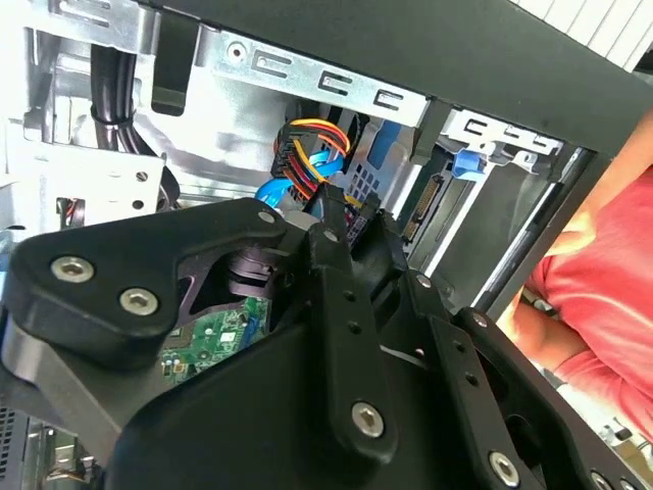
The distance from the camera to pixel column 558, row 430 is 9 centimetres.
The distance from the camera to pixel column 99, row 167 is 12 centimetres.
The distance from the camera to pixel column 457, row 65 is 14 centimetres.
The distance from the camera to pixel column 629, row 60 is 44 centimetres.
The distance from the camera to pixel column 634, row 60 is 44 centimetres.
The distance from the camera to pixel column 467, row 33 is 14 centimetres.
